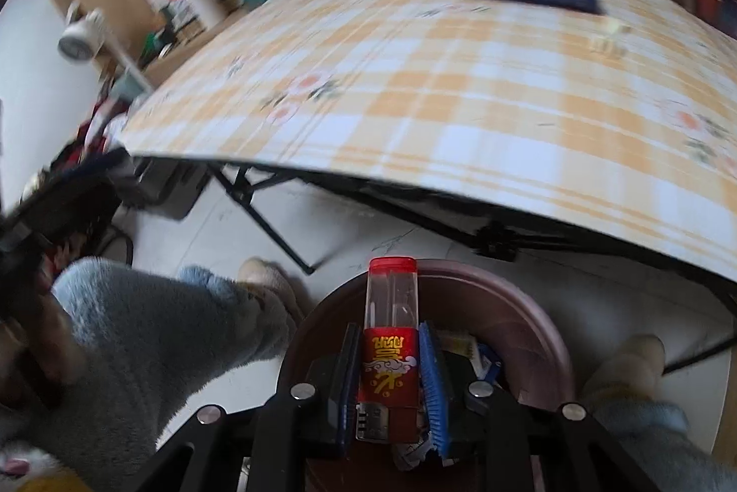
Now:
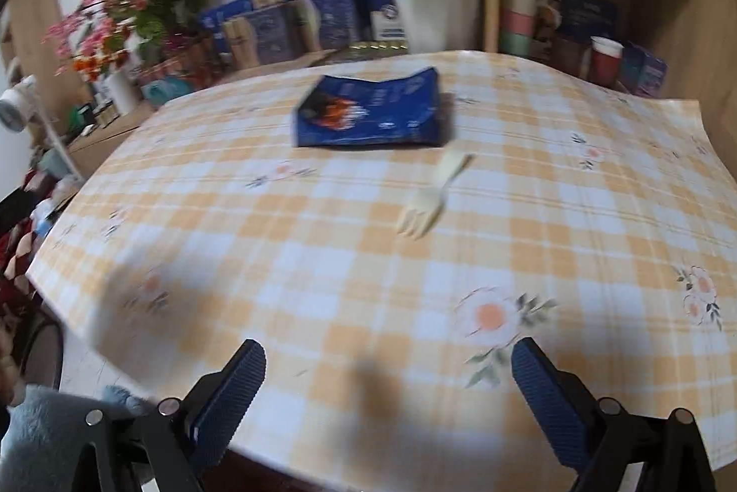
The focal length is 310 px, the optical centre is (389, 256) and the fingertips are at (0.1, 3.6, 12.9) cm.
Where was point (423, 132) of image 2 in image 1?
out of view
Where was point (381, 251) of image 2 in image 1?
[584, 58]
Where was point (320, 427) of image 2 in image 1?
[584, 170]
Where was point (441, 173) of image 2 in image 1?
[608, 28]
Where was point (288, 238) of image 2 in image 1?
[488, 39]
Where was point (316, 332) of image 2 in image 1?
[550, 97]
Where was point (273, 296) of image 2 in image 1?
[490, 71]
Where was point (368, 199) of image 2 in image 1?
[554, 29]
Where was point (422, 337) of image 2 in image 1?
[647, 117]
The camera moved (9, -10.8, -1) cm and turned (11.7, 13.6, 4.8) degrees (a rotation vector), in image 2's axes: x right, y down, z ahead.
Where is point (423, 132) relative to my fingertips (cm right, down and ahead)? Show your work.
Same point in image 1: out of view, so can't triangulate
Estimated depth ~ 26.5 cm
Right of the camera ~ 3.1 cm
Down from the camera ~ -11.4 cm
From the fingertips = (right, down, depth) - fingertips = (3.1, -11.4, 26.5) - (0.1, 3.6, 12.9) = (3.0, -15.0, 13.6) cm
Between the fingers? no
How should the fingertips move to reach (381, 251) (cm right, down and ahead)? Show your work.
Same point in image 1: (584, 58)
Lens distortion: too large to triangulate
Estimated depth ~ 21.1 cm
Right of the camera = (x - centre x) * depth / focal length = (381 - 389) * 21.1 / 310 = -0.5 cm
Down from the camera = (y - centre y) * depth / focal length = (251 - 256) * 21.1 / 310 = -0.3 cm
From the fingertips = (right, down, depth) - fingertips = (-0.5, -0.3, 21.1) - (0.1, 3.6, 12.9) = (-0.6, -3.9, 8.2) cm
Between the fingers? no
